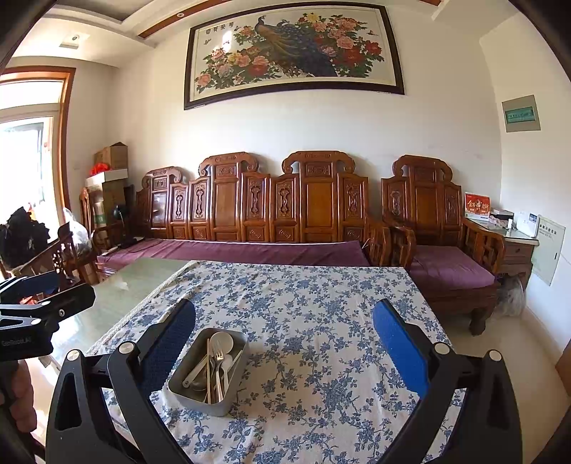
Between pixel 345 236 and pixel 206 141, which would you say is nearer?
pixel 345 236

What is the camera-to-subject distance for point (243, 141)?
158.2 cm

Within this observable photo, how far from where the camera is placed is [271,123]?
4.936 ft

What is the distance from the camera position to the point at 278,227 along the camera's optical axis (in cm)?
159.4

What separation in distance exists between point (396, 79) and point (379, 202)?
1023 mm

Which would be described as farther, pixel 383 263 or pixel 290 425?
pixel 383 263

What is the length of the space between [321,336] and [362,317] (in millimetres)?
147

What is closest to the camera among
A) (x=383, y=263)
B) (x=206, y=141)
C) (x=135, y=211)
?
(x=383, y=263)

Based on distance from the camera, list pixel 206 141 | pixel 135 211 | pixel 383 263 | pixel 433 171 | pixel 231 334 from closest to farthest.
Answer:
pixel 231 334
pixel 383 263
pixel 433 171
pixel 206 141
pixel 135 211

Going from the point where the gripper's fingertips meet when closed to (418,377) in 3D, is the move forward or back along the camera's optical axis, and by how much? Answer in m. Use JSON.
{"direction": "back", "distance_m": 0.069}

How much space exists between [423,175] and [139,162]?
2.58m

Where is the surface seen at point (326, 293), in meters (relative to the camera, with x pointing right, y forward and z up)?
(0.143, 0.729, -0.178)

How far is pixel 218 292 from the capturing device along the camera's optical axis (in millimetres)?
747

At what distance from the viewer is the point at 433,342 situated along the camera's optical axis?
0.44 m

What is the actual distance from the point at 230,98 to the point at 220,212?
953 millimetres

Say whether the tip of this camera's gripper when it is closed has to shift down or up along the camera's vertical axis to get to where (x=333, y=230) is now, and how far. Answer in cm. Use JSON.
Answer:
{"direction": "up", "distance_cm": 10.9}

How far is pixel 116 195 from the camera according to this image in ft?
5.47

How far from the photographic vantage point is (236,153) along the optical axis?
1.59m

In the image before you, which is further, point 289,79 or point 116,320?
point 289,79

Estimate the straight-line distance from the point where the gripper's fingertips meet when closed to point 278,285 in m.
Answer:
0.68

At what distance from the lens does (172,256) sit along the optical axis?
138.2cm

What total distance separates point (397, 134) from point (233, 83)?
1346 millimetres

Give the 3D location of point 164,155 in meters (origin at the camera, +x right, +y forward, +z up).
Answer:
(-1.124, 1.730, 0.802)

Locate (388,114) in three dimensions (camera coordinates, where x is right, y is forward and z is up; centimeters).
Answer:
(77.5, 130.9, 94.4)

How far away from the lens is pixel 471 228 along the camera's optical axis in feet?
3.77

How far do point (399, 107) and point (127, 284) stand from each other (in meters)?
2.03

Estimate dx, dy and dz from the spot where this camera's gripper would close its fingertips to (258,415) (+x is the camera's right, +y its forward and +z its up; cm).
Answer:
(-4.9, 18.5, -29.1)
